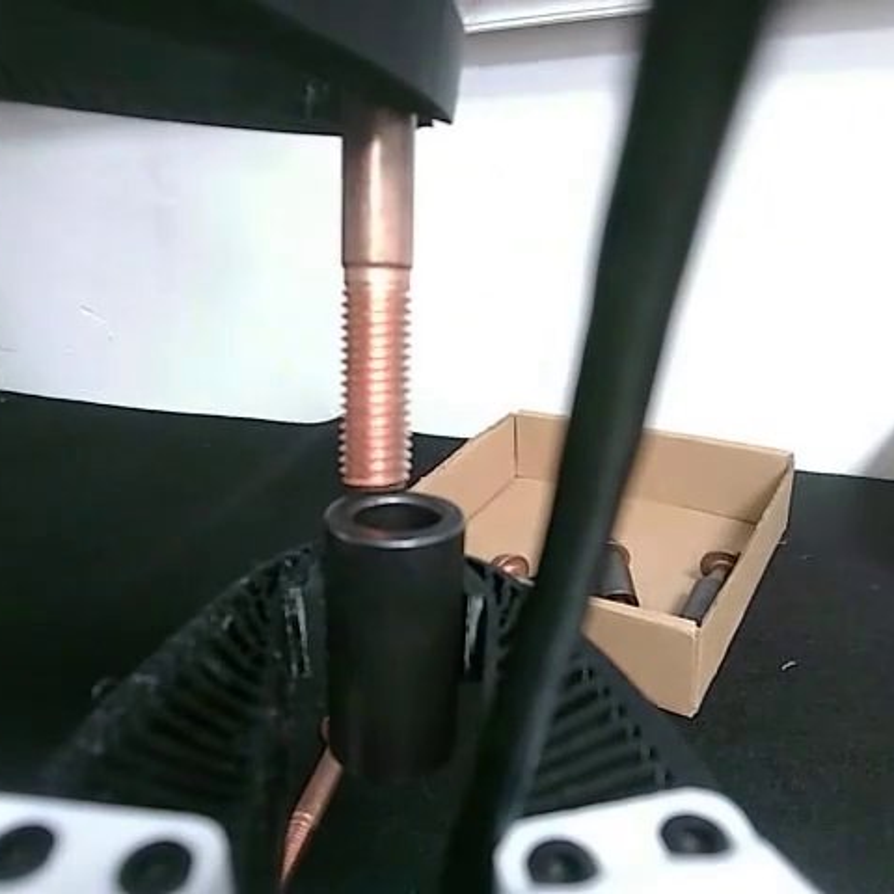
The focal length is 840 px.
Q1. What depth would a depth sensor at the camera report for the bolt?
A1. around 0.114 m

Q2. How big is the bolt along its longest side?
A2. around 0.050 m

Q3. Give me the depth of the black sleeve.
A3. around 0.114 m

